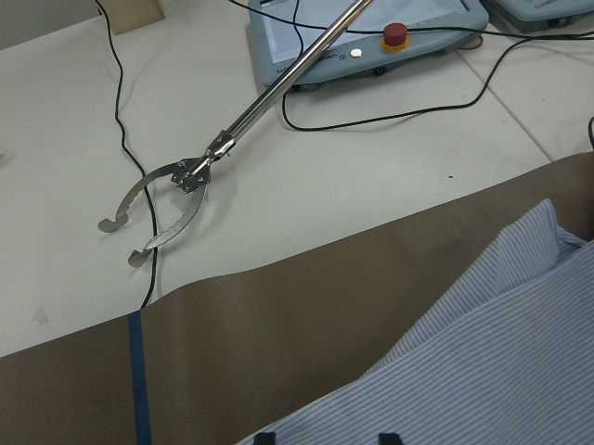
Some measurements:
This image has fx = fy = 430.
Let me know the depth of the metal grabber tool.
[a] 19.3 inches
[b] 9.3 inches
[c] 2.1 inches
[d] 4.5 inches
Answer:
[a] 19.3 inches
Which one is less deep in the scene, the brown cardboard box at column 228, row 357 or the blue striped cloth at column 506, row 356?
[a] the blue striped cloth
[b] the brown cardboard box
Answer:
[a] the blue striped cloth
